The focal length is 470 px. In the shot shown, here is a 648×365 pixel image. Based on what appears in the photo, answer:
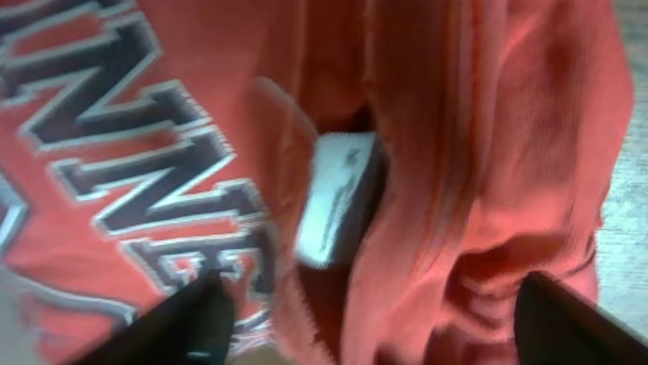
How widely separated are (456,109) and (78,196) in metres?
0.089

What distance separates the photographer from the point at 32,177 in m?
0.116

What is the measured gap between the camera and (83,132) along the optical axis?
10.6 centimetres

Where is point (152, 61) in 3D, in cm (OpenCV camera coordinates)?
(-3.3, -2.4, 9.5)

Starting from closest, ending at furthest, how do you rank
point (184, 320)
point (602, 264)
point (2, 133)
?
point (184, 320), point (2, 133), point (602, 264)

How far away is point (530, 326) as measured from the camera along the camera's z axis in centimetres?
9.5

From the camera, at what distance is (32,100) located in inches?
4.12

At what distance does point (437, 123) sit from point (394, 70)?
0.55 inches

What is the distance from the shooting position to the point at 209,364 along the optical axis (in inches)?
3.82

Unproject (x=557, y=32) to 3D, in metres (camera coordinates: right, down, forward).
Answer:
(0.047, -0.030, 0.089)

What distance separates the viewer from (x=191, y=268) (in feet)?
0.416

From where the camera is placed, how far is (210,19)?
0.295 ft

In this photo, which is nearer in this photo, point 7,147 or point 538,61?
point 538,61

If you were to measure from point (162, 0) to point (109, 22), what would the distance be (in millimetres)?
12

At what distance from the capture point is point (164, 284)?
0.133 metres

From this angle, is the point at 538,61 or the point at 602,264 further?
the point at 602,264

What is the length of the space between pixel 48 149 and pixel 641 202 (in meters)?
0.197

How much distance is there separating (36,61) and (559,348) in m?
0.114

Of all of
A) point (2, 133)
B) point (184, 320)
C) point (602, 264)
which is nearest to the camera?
point (184, 320)

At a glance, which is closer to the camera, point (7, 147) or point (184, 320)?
point (184, 320)

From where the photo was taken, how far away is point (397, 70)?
3.56 inches

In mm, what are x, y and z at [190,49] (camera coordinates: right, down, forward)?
(-26, -26, 93)
